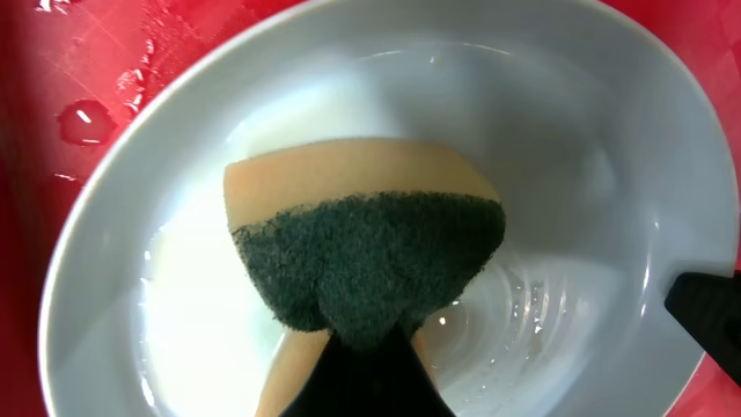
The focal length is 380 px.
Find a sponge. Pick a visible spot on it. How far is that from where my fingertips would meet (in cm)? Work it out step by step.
Where the fingertips would meet: at (367, 342), depth ≈ 9.5 cm
Sponge: at (366, 218), depth ≈ 7.4 cm
Forward = object depth − fingertip depth = 7.4 − 9.5 = -2.1 cm
Right of the fingertips ≈ 0.0 cm
Down from the fingertips ≈ -3.2 cm
Straight-line distance = √(forward² + right² + down²) = √((-2.1)² + 0.0² + (-3.2)²) = 3.8 cm
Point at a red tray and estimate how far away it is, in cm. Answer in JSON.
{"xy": [94, 52], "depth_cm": 7.8}
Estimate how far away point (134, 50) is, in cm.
8.0
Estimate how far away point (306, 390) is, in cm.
6.3
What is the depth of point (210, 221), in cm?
9.5
